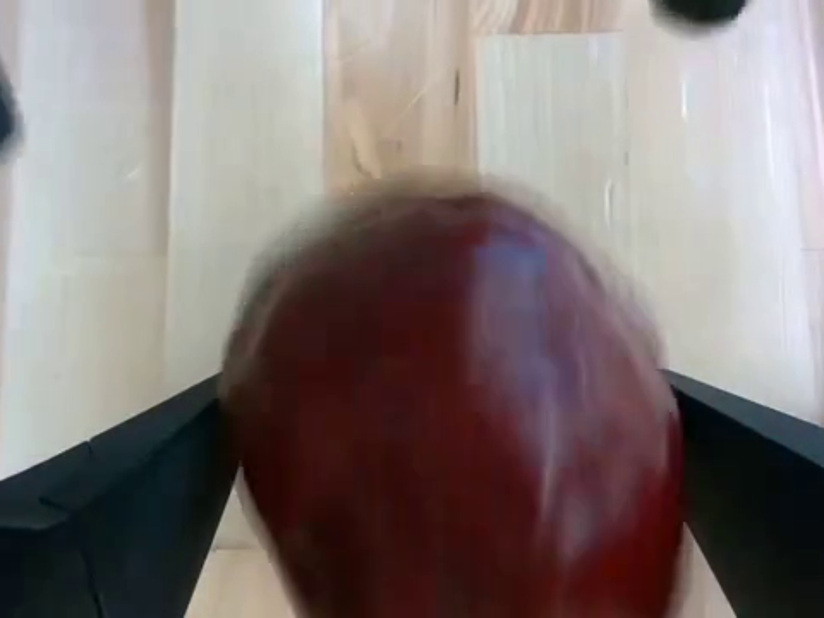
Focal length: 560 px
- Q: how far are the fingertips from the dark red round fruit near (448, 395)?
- roughly 42 millimeters
